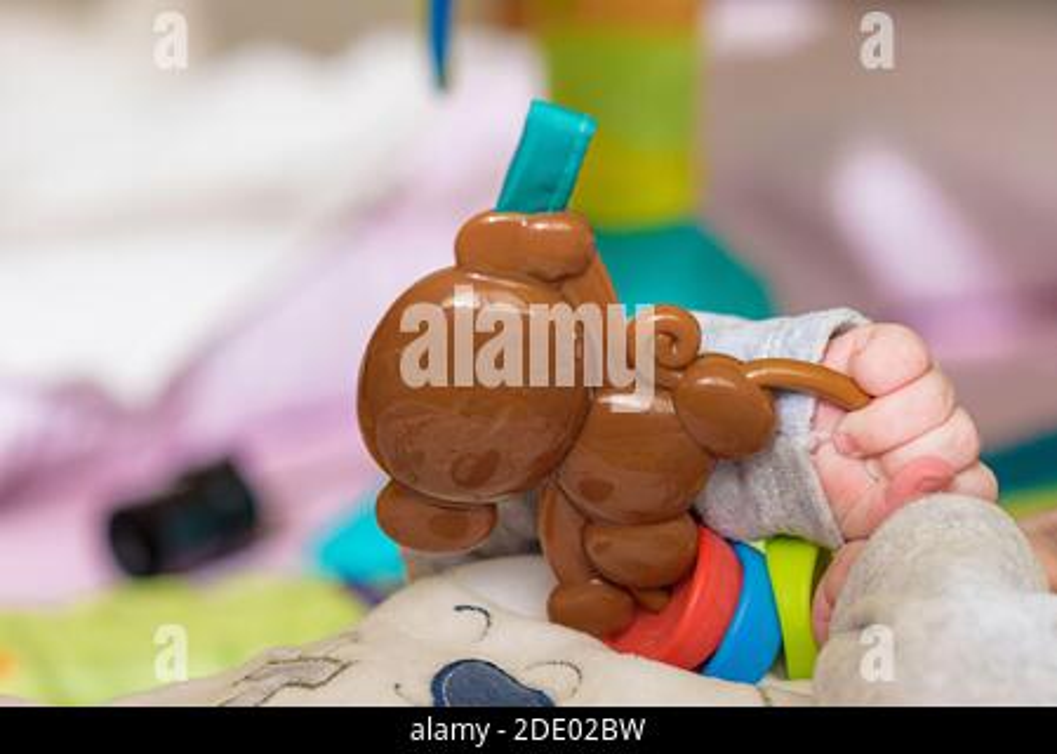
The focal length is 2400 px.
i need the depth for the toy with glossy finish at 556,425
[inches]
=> 22.1 inches.
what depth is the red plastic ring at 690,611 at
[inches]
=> 22.9 inches.
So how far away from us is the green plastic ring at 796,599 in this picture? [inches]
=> 23.1 inches.
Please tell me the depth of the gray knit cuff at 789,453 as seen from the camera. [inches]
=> 22.8 inches.
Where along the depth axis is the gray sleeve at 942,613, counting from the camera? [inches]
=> 20.4 inches.
